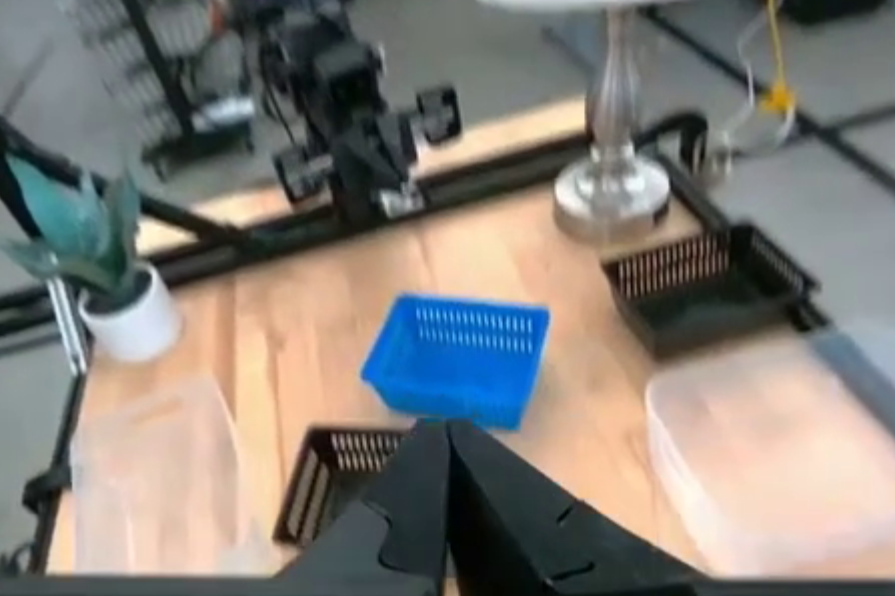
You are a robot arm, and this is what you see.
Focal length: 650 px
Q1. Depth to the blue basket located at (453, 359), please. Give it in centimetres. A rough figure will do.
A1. Roughly 65 cm from the viewpoint.

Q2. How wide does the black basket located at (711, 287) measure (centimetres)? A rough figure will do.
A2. Somewhere near 16 cm.

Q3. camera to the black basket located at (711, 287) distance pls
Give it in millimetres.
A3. The camera is 638 mm from the black basket located at (711, 287).

